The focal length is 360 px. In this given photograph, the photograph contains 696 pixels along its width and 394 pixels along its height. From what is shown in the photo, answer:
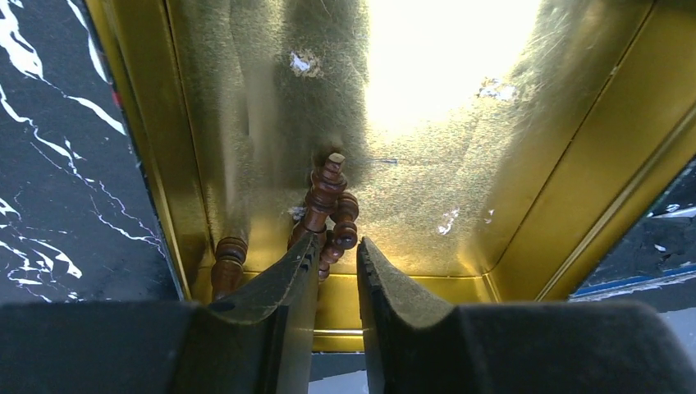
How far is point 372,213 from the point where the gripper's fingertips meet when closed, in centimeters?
4.1

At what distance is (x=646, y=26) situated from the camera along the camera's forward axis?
125 mm

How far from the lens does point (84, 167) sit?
6.41 inches

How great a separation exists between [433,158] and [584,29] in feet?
0.239

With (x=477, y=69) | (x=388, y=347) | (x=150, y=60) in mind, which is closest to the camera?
(x=388, y=347)

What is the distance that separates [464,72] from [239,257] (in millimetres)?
139

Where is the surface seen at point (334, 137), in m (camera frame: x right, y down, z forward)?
(-0.003, -0.027, 0.154)

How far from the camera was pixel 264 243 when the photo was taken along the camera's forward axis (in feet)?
0.645

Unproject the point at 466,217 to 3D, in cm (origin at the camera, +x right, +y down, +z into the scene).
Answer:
(6.7, 0.9, 19.0)

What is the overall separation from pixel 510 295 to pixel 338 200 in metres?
0.115

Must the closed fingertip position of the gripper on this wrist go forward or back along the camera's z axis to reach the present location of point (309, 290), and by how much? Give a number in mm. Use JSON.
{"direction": "back", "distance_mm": 35}

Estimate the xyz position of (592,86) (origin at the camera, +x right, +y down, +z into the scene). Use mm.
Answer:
(102, -46, 142)

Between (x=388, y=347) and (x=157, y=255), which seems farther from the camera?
(x=157, y=255)

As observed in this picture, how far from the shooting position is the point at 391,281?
0.093m

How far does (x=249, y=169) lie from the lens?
163 millimetres

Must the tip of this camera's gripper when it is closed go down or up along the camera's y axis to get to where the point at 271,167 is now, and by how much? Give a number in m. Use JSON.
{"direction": "up", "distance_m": 0.033}

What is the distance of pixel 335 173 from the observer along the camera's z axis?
151 millimetres

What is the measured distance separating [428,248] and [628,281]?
0.159m

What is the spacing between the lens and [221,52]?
0.128m

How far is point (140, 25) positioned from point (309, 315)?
0.098 m

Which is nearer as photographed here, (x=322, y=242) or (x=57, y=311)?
(x=57, y=311)

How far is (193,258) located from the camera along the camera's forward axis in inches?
6.30

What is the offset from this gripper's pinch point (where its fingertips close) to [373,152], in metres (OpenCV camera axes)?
(0.017, -0.039, 0.011)

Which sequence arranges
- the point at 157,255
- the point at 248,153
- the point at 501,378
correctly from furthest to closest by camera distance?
the point at 157,255 > the point at 248,153 > the point at 501,378

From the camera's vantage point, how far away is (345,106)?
0.475 ft

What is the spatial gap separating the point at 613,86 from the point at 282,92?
0.426 feet

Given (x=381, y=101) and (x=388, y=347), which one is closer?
(x=388, y=347)
